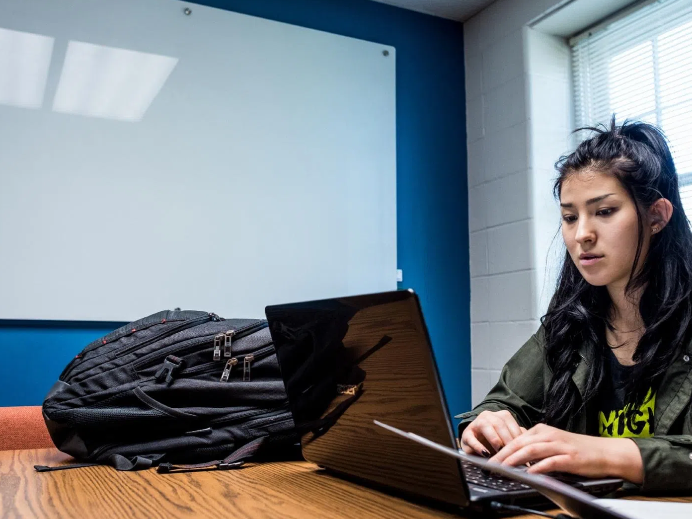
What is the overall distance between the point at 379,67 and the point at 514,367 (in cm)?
212

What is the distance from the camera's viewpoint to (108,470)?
1.09 meters

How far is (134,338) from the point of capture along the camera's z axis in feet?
4.40

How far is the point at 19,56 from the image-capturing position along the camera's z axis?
8.21 ft

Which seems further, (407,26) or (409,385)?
(407,26)

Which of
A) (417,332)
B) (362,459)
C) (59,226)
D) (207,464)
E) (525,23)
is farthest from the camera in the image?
(525,23)

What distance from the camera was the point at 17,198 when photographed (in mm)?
2461

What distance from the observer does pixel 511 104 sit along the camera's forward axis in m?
3.16

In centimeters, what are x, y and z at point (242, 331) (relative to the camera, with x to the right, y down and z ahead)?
(-20, 14, 131)

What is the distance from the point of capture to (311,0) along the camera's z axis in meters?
3.12

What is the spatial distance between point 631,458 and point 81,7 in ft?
8.31

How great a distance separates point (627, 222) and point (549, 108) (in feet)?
6.32

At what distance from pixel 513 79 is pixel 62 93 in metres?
1.90

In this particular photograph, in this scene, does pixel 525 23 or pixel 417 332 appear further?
pixel 525 23

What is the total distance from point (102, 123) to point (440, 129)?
1579 millimetres

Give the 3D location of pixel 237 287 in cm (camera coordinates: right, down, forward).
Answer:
(-43, 11, 276)

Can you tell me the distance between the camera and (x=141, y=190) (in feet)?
8.70

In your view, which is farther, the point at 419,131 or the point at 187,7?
the point at 419,131

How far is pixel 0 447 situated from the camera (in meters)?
1.52

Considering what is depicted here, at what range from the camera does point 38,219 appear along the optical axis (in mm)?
2480

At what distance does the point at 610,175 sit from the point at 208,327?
2.71ft

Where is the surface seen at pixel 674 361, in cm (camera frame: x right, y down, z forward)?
(54, 17, 115)

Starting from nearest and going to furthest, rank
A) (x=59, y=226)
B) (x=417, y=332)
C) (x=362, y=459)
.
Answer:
(x=417, y=332)
(x=362, y=459)
(x=59, y=226)
